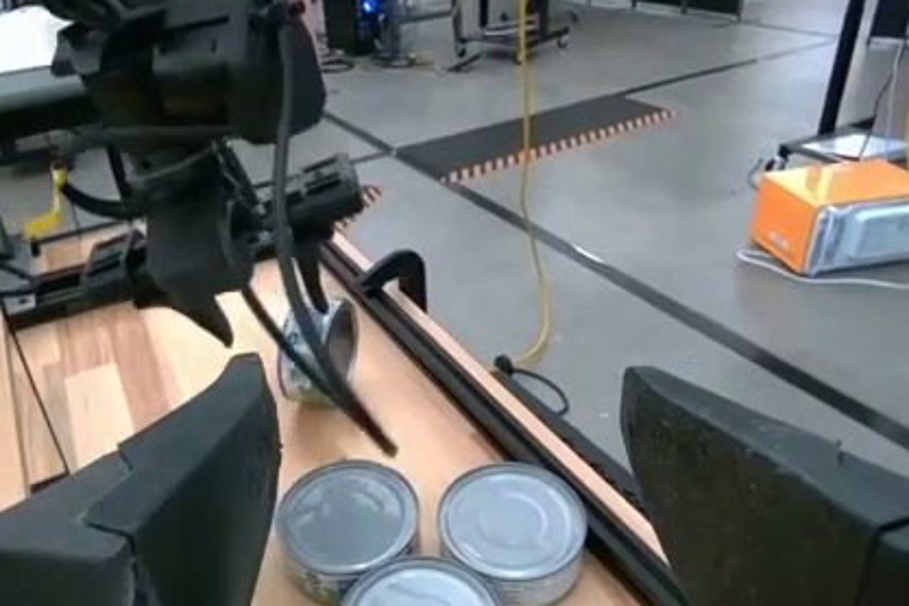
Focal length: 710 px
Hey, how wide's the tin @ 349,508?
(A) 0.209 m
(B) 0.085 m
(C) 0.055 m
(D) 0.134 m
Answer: (B)
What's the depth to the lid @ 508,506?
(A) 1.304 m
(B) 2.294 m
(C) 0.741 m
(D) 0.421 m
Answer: (D)
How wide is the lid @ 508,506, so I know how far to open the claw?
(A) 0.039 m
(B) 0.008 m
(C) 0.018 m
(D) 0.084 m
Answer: (D)
